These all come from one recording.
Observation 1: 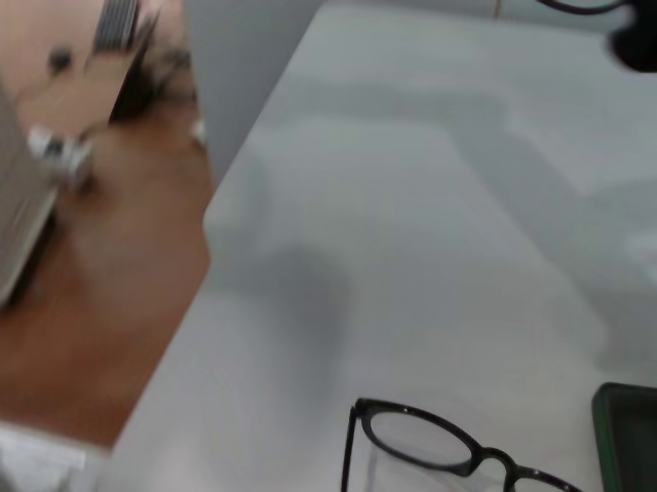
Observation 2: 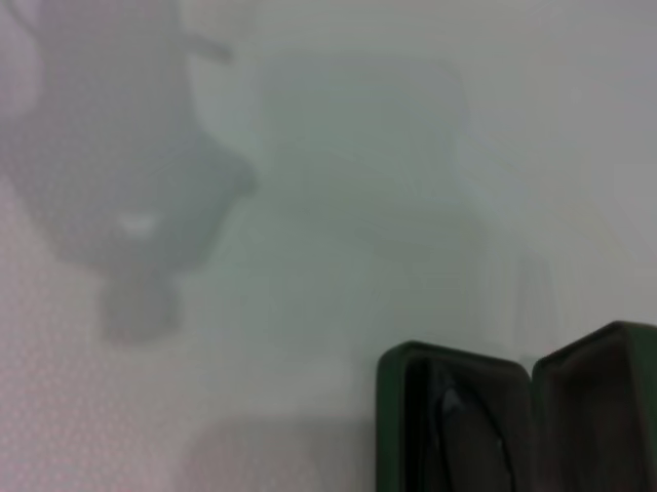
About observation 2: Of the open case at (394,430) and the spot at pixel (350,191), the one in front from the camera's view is the open case at (394,430).
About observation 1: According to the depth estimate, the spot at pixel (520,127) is 554 millimeters from the camera.
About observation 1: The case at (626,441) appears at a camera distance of 342 millimeters.
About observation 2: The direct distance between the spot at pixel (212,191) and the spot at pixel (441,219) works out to 103 millimeters.
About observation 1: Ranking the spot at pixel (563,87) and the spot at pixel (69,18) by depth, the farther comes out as the spot at pixel (69,18).
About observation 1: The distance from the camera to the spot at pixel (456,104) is 575 millimeters.
